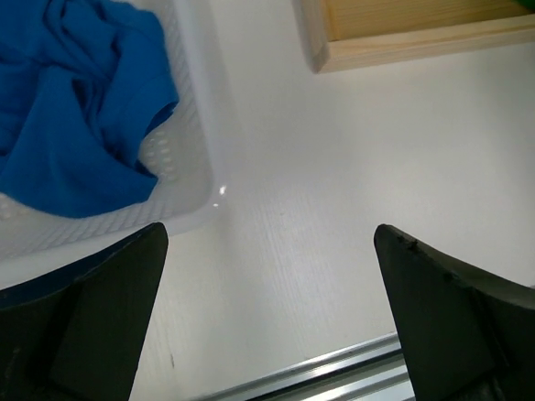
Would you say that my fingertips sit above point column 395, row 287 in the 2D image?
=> yes
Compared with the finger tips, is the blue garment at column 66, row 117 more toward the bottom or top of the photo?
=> top
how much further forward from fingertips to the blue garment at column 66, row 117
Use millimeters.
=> 155
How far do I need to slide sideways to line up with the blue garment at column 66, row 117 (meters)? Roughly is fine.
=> left by 0.18
